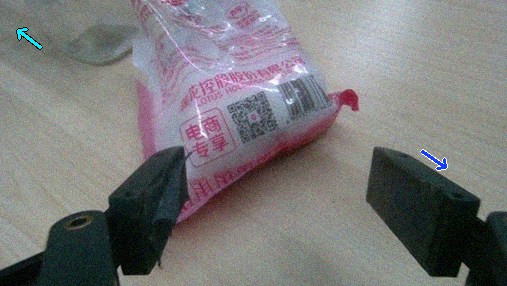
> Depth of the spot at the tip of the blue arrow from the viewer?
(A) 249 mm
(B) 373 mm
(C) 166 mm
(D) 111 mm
C
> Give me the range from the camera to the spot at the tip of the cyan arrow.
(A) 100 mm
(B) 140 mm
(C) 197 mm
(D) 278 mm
D
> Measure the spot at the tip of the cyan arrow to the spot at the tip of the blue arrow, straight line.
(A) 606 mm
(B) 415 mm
B
